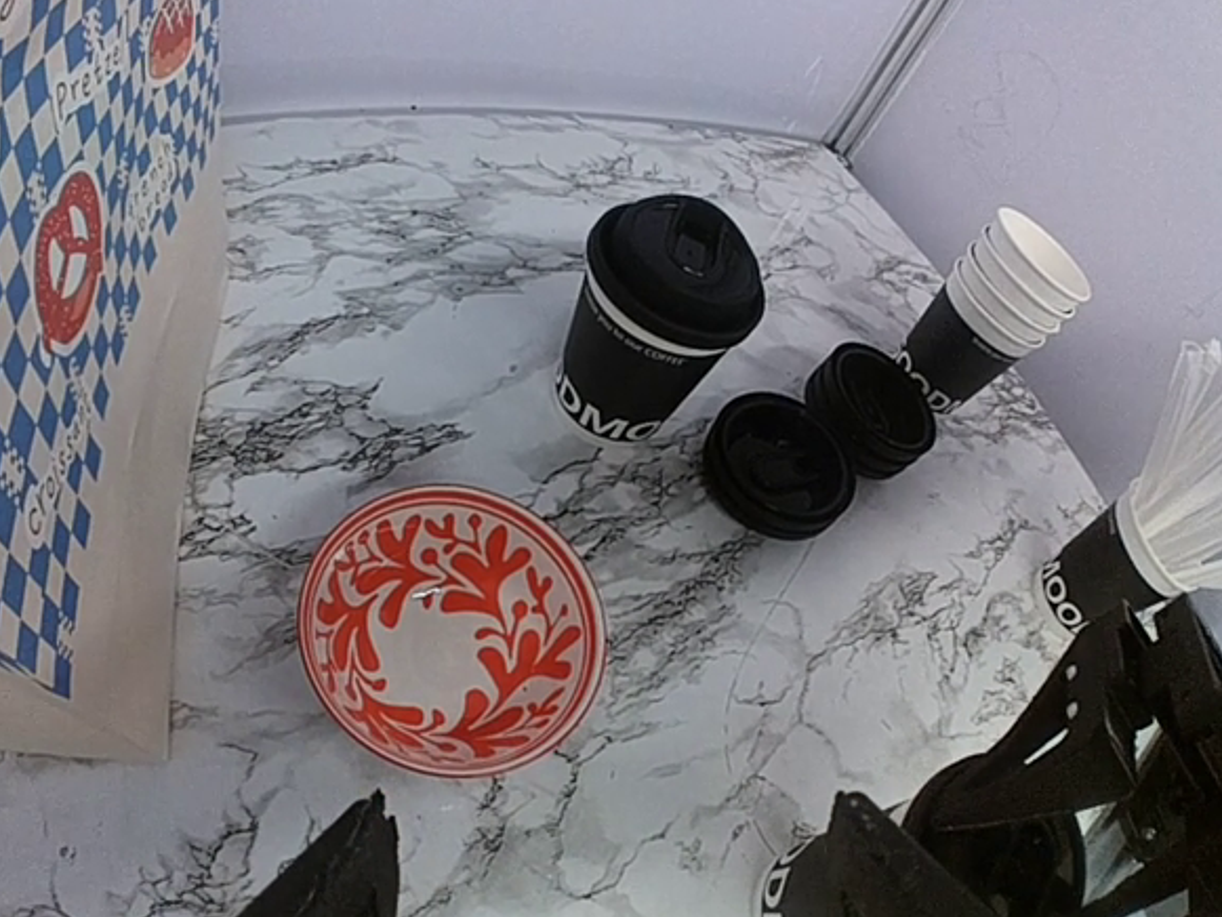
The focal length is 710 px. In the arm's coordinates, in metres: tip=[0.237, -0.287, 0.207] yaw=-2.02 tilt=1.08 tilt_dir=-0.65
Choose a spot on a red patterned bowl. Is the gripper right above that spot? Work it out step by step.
Red patterned bowl: at (449, 617)
Where the gripper would land: (439, 873)
Gap right in the picture ~ -0.005 m
Gap up in the picture ~ 0.107 m
Picture right, in the arm's axes = (cos(yaw), sin(yaw)) = (cos(-2.02), sin(-2.02)) = (-0.434, -0.901)
Picture up, in the arm's axes = (-sin(yaw), cos(yaw)) = (0.901, -0.434)
Move = gap right * picture right + gap up * picture up = -0.005 * (-0.434, -0.901) + 0.107 * (0.901, -0.434) = (0.099, -0.042) m
Goal = tip + move = (0.237, -0.287) + (0.099, -0.042) = (0.336, -0.329) m
Length of the move = sqrt(0.099**2 + (-0.042)**2) = 0.108 m
Lined up (within 0.02 m)? 0.108 >= 0.02, so no
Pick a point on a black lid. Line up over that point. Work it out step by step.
Black lid: at (671, 263)
Where the gripper would land: (439, 873)
Gap right in the picture ~ 0.059 m
Gap up in the picture ~ 0.238 m
Picture right, in the arm's axes = (cos(yaw), sin(yaw)) = (cos(-2.02), sin(-2.02)) = (-0.434, -0.901)
Picture up, in the arm's axes = (-sin(yaw), cos(yaw)) = (0.901, -0.434)
Move = gap right * picture right + gap up * picture up = 0.059 * (-0.434, -0.901) + 0.238 * (0.901, -0.434) = (0.189, -0.156) m
Goal = tip + move = (0.237, -0.287) + (0.189, -0.156) = (0.426, -0.443) m
Length of the move = sqrt(0.189**2 + (-0.156)**2) = 0.245 m
Lined up already (within 0.02 m)? 0.245 >= 0.02, so no
